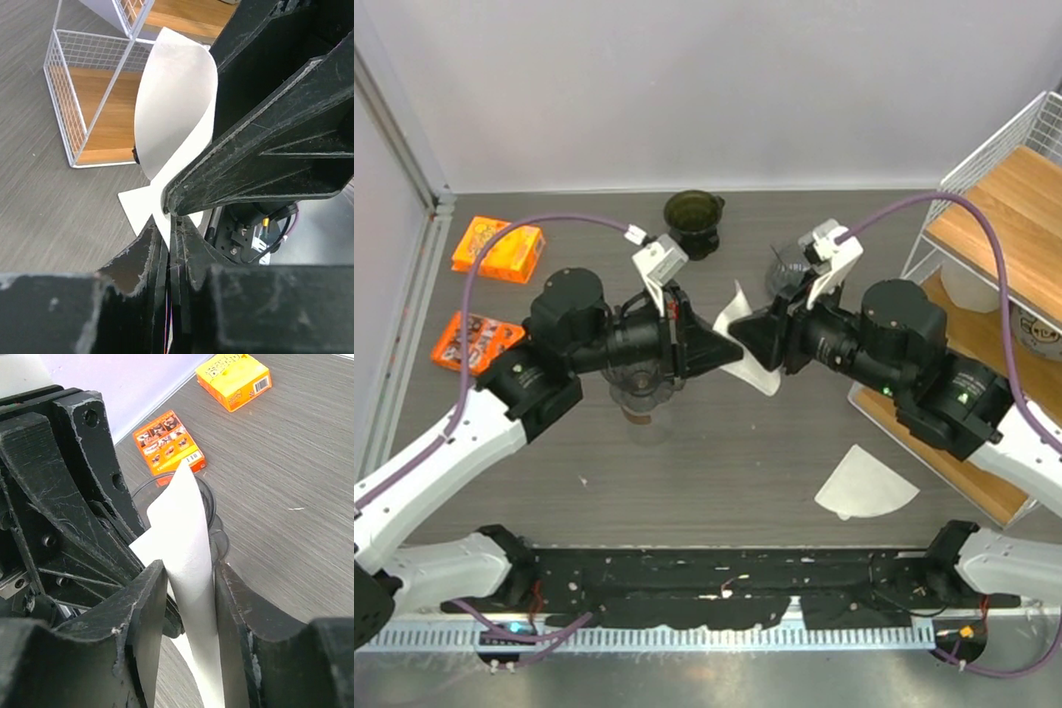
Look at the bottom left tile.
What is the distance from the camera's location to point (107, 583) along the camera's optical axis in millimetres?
161

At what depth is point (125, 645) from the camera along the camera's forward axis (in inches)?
2.82

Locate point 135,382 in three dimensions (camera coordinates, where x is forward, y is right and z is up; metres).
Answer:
(0.766, -0.098, 0.353)

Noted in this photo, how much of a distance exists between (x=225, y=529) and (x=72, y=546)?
39.2 cm

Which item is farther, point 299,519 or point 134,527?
point 299,519

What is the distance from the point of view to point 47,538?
0.160 meters

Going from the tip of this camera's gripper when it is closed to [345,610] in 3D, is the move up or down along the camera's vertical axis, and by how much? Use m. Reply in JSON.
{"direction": "down", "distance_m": 0.087}

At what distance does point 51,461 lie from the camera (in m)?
0.136

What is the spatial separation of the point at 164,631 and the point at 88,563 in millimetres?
51

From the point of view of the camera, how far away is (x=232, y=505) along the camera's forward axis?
54.8cm

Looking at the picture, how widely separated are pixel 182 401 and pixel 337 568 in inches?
19.93

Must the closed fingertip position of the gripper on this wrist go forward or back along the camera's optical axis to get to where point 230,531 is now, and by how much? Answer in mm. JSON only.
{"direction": "forward", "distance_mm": 377}

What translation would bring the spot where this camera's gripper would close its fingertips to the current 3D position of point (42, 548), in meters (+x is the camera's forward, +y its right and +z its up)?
(0.012, -0.072, 0.009)

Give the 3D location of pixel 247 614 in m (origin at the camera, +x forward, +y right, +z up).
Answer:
(0.084, 0.019, -0.022)

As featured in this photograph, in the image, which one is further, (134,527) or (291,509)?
(291,509)

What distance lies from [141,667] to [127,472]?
622 mm

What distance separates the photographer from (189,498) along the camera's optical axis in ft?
0.406

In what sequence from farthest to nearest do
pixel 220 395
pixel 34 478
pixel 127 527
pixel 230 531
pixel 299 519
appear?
pixel 220 395 > pixel 230 531 > pixel 299 519 > pixel 127 527 > pixel 34 478

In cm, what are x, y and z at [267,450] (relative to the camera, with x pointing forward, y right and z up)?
(57.6, 16.6, 14.7)

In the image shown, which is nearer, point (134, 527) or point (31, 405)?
point (31, 405)

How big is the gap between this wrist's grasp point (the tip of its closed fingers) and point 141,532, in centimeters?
3.1

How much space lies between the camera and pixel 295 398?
61.1cm

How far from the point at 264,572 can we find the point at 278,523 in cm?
8.5

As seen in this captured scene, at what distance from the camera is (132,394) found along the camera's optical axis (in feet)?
2.555

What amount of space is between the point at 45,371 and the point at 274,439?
0.502 m

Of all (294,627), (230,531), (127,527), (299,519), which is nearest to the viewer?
(294,627)

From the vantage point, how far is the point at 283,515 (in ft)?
1.651
